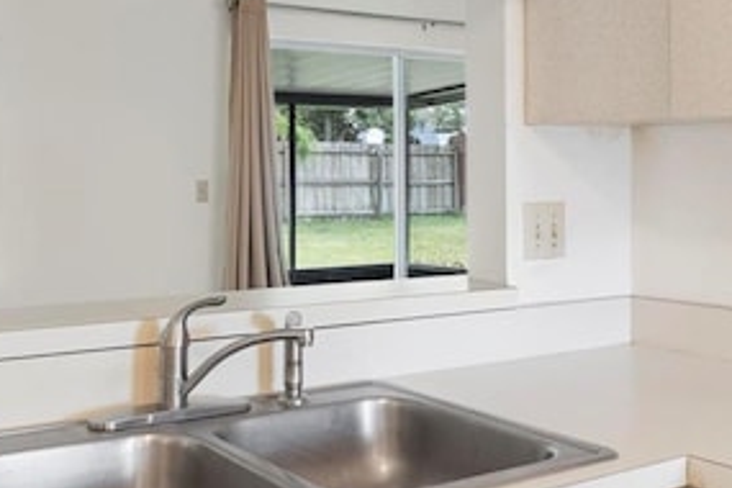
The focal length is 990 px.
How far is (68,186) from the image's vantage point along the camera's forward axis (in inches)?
170

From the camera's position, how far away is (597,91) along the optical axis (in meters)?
1.88

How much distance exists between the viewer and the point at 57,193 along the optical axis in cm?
430

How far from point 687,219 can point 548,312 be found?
0.35 meters

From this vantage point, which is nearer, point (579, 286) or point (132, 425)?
point (132, 425)

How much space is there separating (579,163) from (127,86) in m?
2.84

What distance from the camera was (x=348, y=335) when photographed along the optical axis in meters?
1.77

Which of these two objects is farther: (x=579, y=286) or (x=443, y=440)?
(x=579, y=286)

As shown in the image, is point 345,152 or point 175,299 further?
point 345,152

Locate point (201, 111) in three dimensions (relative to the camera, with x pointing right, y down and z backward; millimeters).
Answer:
(-783, -632, -4660)

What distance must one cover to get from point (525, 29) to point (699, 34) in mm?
410

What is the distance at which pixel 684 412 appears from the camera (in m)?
1.63

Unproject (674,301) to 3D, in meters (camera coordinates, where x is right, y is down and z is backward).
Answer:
(0.64, 0.12, -2.12)

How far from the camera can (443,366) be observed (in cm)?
190

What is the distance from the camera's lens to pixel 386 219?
5.63m

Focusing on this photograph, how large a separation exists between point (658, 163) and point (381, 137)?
3.50 m

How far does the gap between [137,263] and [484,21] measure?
2870 mm

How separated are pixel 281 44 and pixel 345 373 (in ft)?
11.2

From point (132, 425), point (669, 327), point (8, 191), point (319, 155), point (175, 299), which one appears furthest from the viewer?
point (319, 155)

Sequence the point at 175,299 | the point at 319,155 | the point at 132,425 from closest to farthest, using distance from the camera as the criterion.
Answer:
1. the point at 132,425
2. the point at 175,299
3. the point at 319,155

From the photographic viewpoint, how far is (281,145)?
5219 millimetres

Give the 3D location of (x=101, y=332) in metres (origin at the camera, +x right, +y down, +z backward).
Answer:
(-0.41, 0.13, -1.53)

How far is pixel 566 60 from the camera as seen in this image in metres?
1.93
